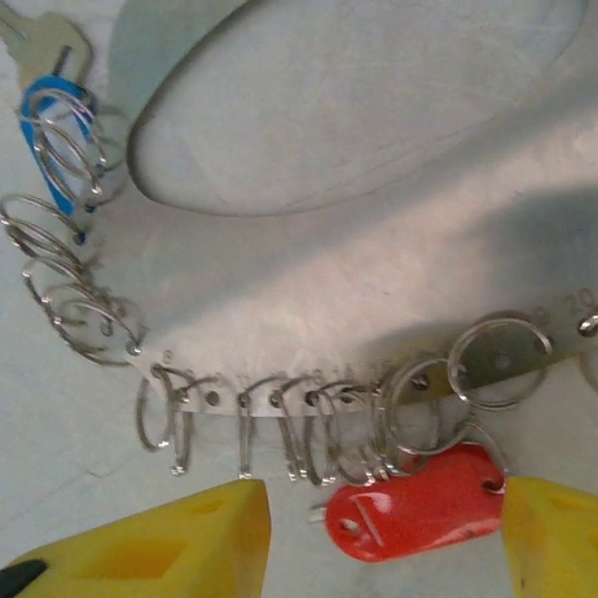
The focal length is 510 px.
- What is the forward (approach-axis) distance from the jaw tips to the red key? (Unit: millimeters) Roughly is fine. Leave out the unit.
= 20
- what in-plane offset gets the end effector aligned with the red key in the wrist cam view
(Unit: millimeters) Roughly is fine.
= right by 9, down by 22
